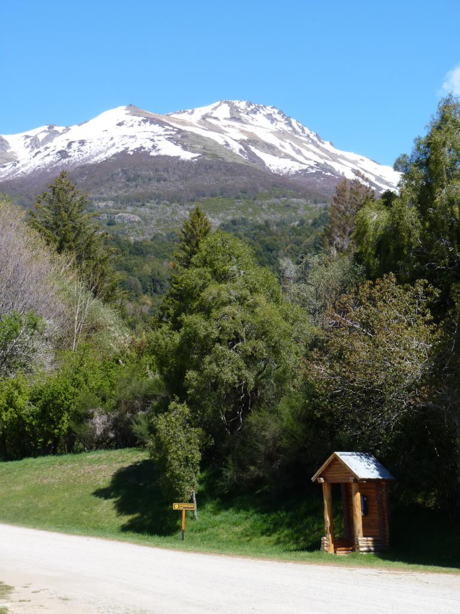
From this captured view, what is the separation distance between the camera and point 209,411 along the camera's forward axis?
1031 inches

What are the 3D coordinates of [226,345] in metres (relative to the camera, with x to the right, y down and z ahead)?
(-0.16, 1.61, 26.84)

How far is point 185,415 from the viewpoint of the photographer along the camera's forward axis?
26.2 m

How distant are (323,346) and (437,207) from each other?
6897 millimetres

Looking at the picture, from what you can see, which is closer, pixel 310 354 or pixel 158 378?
pixel 310 354

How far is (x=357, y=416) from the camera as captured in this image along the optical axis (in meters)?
20.4

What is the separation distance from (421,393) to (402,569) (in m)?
4.92

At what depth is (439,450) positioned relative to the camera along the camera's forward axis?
65.2 ft

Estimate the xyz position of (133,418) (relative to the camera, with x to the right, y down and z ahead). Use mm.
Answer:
(-5459, 6305, 35875)

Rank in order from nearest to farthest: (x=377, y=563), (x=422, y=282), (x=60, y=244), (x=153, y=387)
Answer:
1. (x=377, y=563)
2. (x=422, y=282)
3. (x=153, y=387)
4. (x=60, y=244)

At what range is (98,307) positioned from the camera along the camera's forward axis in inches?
2018

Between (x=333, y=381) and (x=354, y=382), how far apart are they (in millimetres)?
683

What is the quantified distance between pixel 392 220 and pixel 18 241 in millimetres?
27722

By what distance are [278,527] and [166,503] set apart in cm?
618

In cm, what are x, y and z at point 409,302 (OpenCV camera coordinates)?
(580, -15, 2056)

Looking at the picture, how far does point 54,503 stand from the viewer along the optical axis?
2895cm

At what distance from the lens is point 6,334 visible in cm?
4050

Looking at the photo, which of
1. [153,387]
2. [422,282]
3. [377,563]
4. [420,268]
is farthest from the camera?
[153,387]

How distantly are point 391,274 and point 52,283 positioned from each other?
3117 centimetres

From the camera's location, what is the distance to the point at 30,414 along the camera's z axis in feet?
125

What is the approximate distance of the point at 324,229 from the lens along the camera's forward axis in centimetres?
6562

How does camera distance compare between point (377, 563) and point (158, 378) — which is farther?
point (158, 378)
